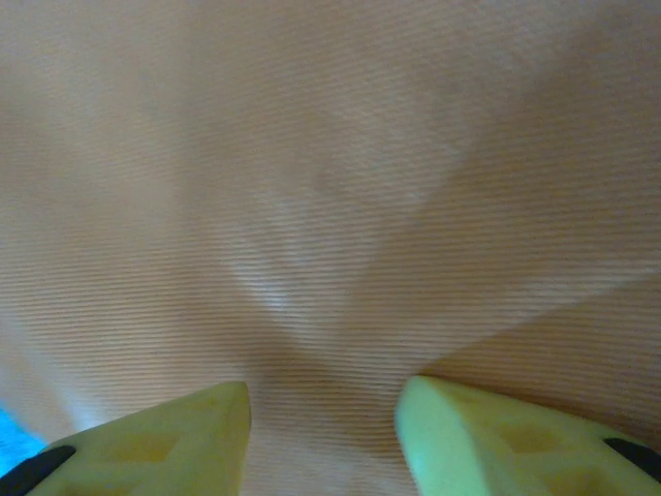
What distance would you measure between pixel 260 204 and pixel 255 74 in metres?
0.027

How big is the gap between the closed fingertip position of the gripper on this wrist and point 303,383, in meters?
0.009

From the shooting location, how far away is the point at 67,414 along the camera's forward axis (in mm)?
136

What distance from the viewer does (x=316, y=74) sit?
0.259 feet

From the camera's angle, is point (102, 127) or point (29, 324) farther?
point (29, 324)

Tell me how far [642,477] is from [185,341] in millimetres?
97

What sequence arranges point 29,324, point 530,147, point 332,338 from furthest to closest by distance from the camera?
point 29,324
point 332,338
point 530,147

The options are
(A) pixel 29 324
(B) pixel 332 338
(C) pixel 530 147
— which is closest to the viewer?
(C) pixel 530 147

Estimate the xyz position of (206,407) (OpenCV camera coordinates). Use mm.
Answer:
(-25, 31, 77)

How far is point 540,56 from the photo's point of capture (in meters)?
0.064

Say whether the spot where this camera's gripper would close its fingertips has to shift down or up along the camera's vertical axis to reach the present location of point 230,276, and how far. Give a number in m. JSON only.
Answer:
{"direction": "up", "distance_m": 0.029}

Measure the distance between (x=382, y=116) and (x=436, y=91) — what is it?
0.41 inches

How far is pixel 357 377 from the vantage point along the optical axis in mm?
89

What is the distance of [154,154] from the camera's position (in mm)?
98

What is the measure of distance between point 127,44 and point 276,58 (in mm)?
41

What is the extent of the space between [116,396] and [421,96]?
122 mm

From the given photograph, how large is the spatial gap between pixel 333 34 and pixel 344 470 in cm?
9.6

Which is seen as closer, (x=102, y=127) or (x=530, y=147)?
(x=530, y=147)

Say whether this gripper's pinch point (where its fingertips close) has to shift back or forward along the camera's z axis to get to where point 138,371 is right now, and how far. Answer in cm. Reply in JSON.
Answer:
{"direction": "forward", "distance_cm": 2.3}

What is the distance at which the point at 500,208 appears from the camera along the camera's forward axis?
2.81 inches

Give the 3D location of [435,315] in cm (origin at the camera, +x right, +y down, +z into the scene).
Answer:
(2.0, 1.3, 8.0)

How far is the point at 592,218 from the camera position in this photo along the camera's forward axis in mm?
66

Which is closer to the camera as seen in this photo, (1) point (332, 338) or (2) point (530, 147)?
(2) point (530, 147)

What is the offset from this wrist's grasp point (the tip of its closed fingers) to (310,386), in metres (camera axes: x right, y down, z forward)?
(-0.007, -0.003, 0.001)

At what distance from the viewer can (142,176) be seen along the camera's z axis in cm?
10.1

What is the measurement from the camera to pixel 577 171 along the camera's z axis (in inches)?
2.59

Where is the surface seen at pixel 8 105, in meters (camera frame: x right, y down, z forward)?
(-0.093, -0.041, 0.114)
